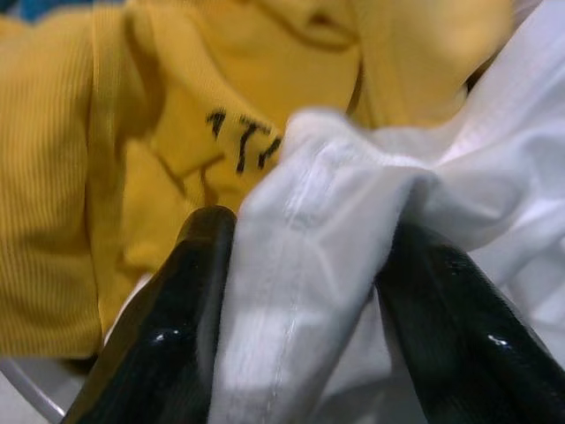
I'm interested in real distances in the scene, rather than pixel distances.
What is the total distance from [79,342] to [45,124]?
0.061 metres

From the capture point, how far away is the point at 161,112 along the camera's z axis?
0.379 feet

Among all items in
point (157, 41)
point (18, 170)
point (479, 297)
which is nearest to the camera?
point (479, 297)

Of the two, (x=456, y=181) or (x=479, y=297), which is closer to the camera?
(x=479, y=297)

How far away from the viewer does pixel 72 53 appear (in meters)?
0.098

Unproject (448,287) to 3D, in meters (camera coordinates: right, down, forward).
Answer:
(0.030, 0.014, 0.066)

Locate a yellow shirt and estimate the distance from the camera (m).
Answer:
[132, 132], 0.111 m

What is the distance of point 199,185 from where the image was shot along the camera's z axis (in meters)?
0.121

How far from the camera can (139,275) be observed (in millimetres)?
113

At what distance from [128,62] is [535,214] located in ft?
0.410

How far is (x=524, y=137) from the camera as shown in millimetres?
107

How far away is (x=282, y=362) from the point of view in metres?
0.069

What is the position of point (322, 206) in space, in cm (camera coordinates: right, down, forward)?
(0.9, -0.1, 8.8)

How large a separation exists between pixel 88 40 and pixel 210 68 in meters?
0.034

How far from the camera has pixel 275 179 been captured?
0.315ft

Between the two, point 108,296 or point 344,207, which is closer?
point 344,207

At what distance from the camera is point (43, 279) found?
9.0 centimetres

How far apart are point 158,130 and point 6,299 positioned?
0.062m
